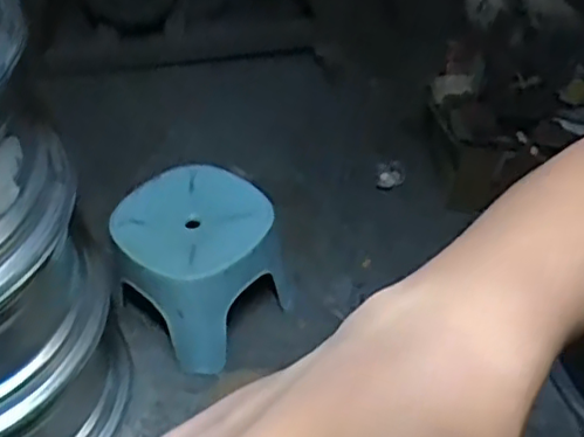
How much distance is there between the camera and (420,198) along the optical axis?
1.266 m

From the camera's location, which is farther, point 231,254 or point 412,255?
point 412,255

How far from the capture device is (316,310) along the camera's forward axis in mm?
1085

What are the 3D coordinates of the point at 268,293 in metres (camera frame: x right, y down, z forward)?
(-0.035, 0.114, 1.096)

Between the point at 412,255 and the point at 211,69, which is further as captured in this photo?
the point at 211,69

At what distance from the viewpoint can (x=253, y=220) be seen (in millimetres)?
1031

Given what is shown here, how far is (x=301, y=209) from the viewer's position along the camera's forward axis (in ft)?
4.190

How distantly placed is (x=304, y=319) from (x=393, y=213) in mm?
299

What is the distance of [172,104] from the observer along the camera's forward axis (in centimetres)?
130.6

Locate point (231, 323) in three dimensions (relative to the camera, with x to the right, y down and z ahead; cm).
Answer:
(-8.9, 15.4, 106.0)

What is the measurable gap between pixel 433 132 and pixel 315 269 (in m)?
0.300

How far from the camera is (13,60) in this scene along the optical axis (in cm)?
64.1

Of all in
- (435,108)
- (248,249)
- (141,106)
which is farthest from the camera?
(141,106)

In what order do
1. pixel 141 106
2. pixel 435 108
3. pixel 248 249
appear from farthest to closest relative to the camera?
pixel 141 106 > pixel 435 108 > pixel 248 249

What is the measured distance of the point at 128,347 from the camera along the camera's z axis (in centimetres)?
106.7

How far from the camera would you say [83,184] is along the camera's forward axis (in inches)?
47.09

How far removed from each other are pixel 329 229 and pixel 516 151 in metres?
0.335

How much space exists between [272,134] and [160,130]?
221 millimetres

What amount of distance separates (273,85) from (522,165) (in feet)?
1.666

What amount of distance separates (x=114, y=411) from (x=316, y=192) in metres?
0.517

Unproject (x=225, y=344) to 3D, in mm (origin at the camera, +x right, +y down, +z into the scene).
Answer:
(-96, 181, 1040)

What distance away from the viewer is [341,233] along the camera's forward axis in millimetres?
1250

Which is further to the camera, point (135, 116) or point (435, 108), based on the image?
point (135, 116)
